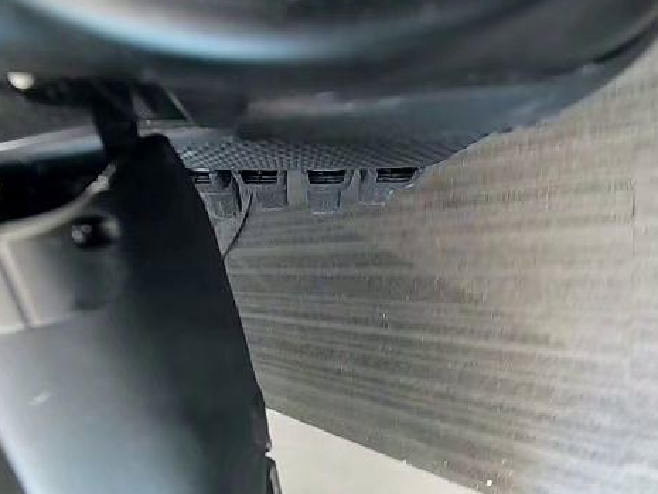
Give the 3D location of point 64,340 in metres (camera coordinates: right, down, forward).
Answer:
(-0.031, 0.011, 0.047)

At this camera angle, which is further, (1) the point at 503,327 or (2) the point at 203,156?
(1) the point at 503,327

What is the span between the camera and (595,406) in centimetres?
57.1

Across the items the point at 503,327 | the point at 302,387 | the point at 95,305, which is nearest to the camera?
the point at 95,305

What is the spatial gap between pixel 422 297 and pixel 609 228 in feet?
0.915

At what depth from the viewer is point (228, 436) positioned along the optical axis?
0.062 metres

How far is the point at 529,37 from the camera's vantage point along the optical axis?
0.177 feet

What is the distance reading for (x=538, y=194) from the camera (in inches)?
23.66

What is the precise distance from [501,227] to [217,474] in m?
0.635

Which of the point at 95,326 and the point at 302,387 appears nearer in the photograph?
the point at 95,326

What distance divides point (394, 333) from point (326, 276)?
189 millimetres

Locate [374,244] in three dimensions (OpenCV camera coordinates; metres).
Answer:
(0.081, -0.004, 0.791)

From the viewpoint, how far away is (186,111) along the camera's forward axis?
2.39 inches

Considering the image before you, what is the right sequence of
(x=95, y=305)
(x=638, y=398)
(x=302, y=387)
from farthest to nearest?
(x=302, y=387)
(x=638, y=398)
(x=95, y=305)

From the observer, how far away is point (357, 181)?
10.6 centimetres

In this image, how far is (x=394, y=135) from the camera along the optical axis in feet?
0.230

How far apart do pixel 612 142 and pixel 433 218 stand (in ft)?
0.804

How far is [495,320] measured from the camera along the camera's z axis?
2.134 feet

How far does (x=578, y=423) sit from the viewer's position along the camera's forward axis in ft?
1.924

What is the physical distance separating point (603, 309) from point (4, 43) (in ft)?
2.113

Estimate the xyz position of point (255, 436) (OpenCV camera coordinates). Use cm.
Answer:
(-1.2, 3.2, 6.9)

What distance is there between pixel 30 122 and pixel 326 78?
0.038 m

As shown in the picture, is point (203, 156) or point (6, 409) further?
point (203, 156)
